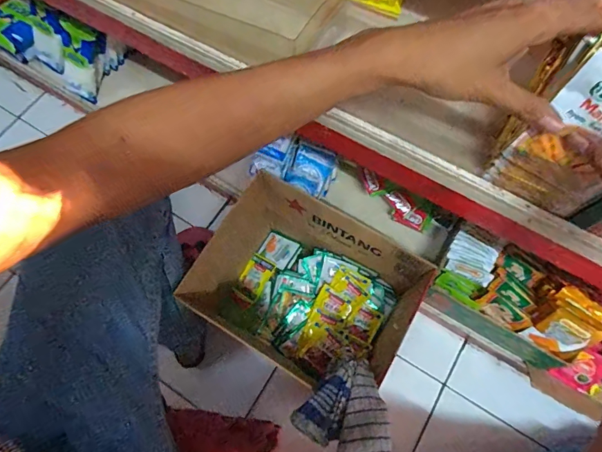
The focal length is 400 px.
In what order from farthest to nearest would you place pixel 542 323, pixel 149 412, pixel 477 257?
pixel 477 257
pixel 542 323
pixel 149 412

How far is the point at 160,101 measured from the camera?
0.278 metres

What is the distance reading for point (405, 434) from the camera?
77.1 cm

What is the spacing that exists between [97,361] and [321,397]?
26.9cm

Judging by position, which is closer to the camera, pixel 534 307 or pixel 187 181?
pixel 187 181

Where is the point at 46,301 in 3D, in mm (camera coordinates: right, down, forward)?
(-253, 75, 391)

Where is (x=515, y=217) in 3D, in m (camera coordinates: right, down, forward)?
(0.212, -0.009, 0.398)

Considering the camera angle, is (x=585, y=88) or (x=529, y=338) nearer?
(x=585, y=88)

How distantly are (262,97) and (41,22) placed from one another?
36.90 inches

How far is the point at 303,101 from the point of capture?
29.9cm

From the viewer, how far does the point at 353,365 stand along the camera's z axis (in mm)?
545

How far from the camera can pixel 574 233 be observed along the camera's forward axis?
383 millimetres

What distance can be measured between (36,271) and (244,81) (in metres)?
0.281

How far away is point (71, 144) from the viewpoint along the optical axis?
0.877 feet

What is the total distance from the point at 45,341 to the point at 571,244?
1.728 ft

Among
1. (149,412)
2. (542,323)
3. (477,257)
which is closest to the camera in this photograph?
(149,412)

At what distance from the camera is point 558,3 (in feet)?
0.933

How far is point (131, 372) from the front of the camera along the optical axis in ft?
1.425

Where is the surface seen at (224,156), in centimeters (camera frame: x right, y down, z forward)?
(-6.0, -5.4, 31.0)

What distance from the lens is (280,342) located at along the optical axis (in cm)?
76.3

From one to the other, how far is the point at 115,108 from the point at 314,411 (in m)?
0.412

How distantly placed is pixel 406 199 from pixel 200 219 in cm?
47.2

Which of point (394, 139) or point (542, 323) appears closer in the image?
point (394, 139)
